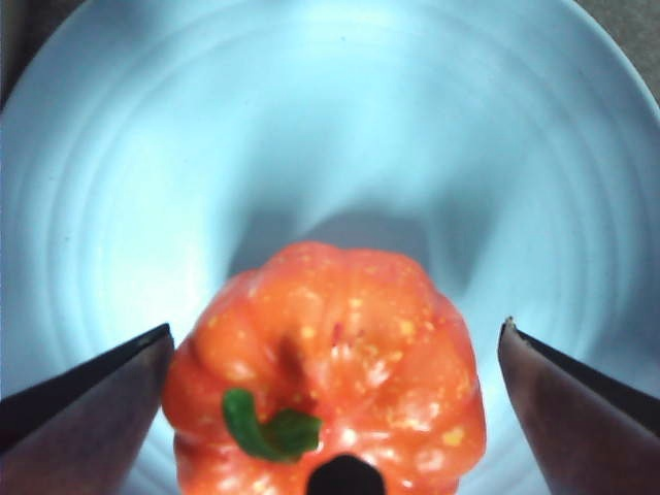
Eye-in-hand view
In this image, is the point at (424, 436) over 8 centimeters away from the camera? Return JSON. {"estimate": true}
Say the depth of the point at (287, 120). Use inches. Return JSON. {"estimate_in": 5.8}
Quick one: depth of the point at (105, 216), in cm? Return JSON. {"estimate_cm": 15.2}
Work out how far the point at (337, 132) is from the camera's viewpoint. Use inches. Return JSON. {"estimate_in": 5.8}
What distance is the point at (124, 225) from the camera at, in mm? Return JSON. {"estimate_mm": 154}
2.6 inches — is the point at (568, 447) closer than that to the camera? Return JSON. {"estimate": false}
